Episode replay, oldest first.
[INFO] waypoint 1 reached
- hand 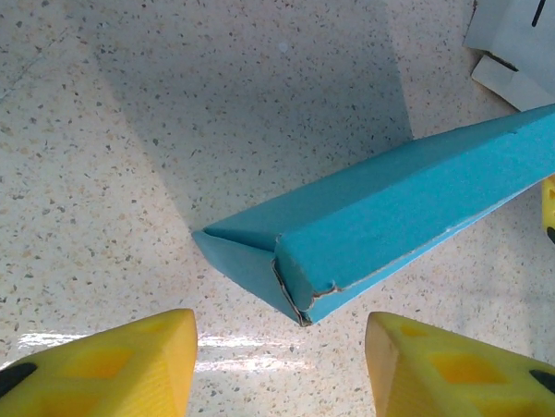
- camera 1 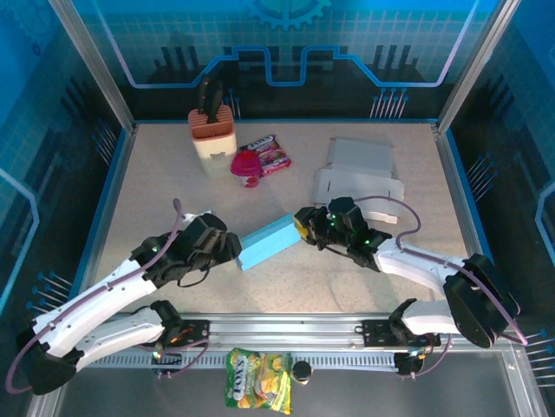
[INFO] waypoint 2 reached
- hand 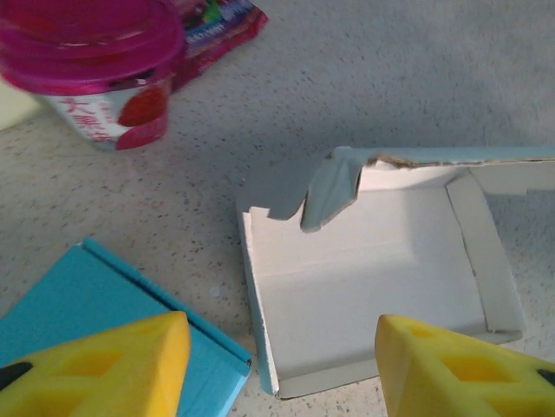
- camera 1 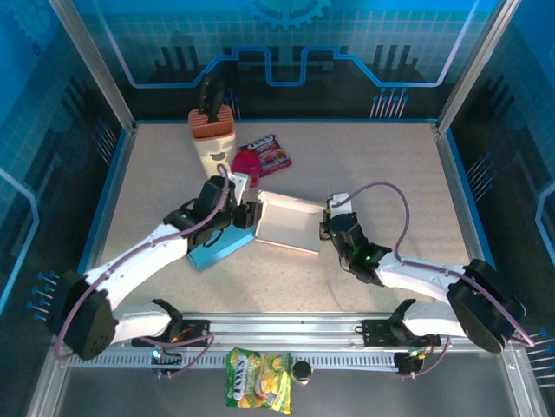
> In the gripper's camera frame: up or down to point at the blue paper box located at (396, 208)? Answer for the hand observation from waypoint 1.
up
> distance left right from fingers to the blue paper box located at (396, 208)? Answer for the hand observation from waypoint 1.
right 39 mm
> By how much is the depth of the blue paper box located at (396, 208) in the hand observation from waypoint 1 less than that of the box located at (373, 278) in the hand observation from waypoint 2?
145 mm
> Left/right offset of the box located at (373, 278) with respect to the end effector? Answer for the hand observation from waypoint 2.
right 72 mm
